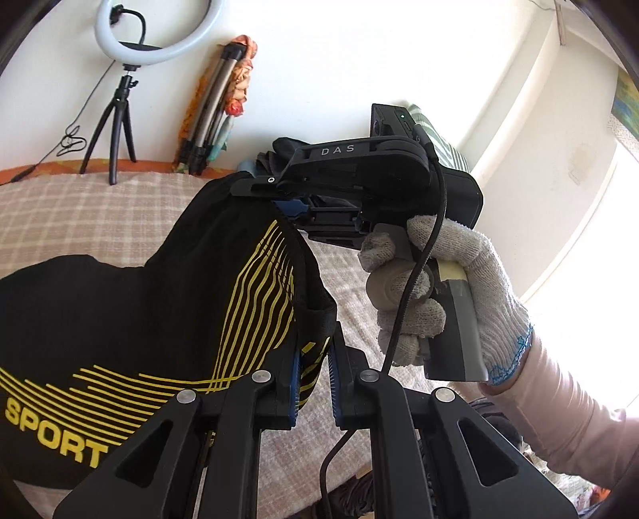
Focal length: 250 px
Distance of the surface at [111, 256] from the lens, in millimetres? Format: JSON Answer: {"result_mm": 228}
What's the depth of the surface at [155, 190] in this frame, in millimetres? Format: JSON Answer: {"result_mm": 361}
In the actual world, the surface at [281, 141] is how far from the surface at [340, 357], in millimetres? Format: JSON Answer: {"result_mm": 541}
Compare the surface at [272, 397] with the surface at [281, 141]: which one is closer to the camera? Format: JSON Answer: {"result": "surface at [272, 397]"}
